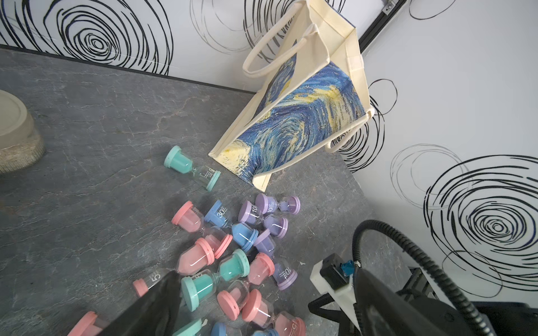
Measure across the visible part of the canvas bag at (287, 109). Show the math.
Actual size ≈ 43.5 cm
Endpoints: (232, 171), (356, 33)
Size in pixels = sqrt((356 - 232)^2 + (171 - 33)^2) = 186 px
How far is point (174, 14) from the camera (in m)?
0.433
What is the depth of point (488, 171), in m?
0.503
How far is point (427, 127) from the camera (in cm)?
59.4
